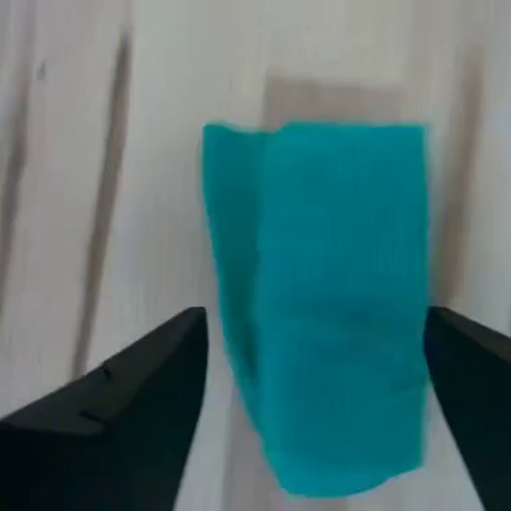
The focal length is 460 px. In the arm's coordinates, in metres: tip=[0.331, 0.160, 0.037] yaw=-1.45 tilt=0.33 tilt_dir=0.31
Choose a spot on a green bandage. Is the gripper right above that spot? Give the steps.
Green bandage: at (321, 243)
Where the gripper would land: (322, 332)
Error right in the image ≈ 0.000 m
Error up in the image ≈ 0.021 m
Image right, in the arm's axes = (cos(yaw), sin(yaw)) = (cos(-1.45), sin(-1.45)) = (0.121, -0.993)
Image up, in the arm's axes = (-sin(yaw), cos(yaw)) = (0.993, 0.121)
Move = error right × image right + error up × image up = 0.000 × (0.121, -0.993) + 0.021 × (0.993, 0.121) = (0.021, 0.003) m
New position = tip + move = (0.331, 0.160) + (0.021, 0.003) = (0.352, 0.163) m
Distance to move = √(0.021² + 0.003²) = 0.021 m
Lined up (within 0.02 m)? 0.021 ≥ 0.02, so no
